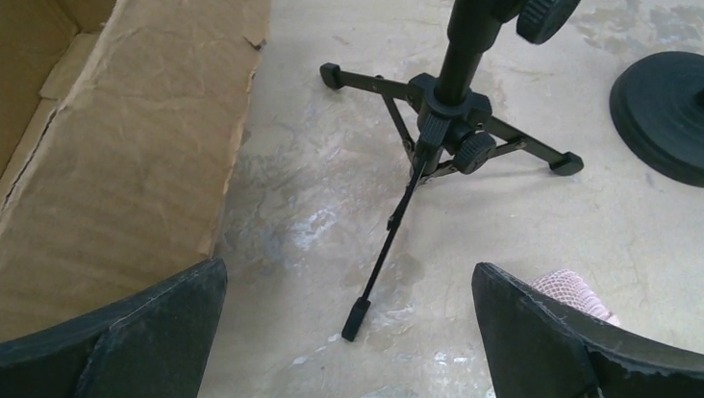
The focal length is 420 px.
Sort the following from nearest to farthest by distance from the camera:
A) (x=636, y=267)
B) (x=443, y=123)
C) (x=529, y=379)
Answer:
(x=529, y=379) < (x=443, y=123) < (x=636, y=267)

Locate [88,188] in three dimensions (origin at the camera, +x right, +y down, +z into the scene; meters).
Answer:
(-0.077, -0.003, 0.123)

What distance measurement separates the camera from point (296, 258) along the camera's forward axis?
0.244 meters

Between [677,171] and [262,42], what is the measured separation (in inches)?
10.75

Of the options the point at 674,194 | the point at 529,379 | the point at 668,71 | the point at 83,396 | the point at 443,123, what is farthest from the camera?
the point at 668,71

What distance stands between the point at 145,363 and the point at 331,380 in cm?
13.6

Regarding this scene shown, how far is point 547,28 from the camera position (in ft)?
0.401

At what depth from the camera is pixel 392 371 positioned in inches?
8.54

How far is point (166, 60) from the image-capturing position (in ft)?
0.502

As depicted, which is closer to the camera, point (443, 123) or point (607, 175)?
point (443, 123)

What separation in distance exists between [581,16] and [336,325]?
0.315 m

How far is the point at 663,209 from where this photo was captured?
25.9cm

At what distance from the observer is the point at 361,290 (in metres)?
0.236

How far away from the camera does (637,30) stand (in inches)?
12.97

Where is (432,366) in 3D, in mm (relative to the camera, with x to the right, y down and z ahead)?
(43, 89, 218)

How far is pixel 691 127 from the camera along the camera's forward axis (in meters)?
0.268

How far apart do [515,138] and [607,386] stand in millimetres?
178

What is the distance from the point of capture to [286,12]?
1.090 ft

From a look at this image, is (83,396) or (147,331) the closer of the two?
(83,396)

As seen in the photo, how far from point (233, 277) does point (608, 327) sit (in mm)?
196

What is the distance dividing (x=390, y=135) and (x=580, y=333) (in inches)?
8.37

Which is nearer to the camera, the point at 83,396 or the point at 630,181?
the point at 83,396

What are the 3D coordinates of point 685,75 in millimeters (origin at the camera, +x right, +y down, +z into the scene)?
(240, -89, 286)
